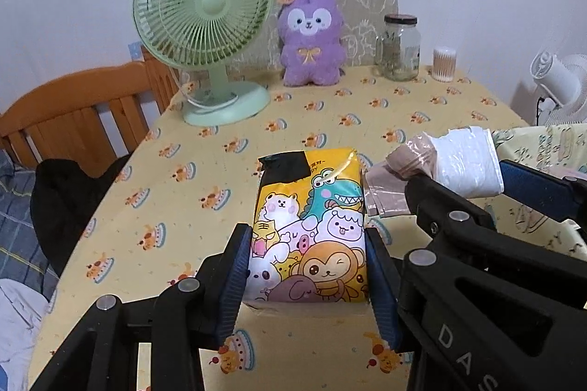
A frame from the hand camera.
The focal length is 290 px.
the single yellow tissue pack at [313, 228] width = 4.6 centimetres.
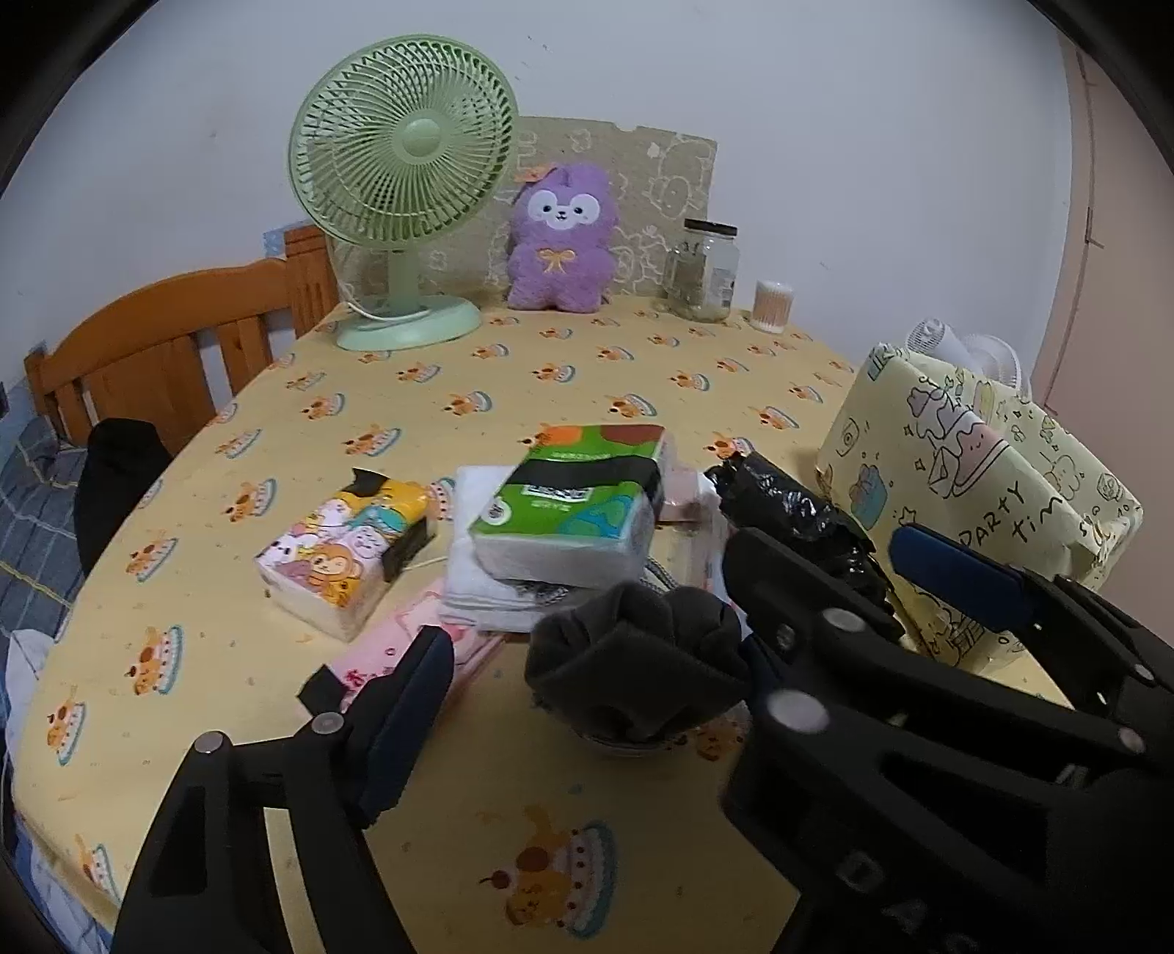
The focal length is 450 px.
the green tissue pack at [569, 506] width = 6.0 centimetres.
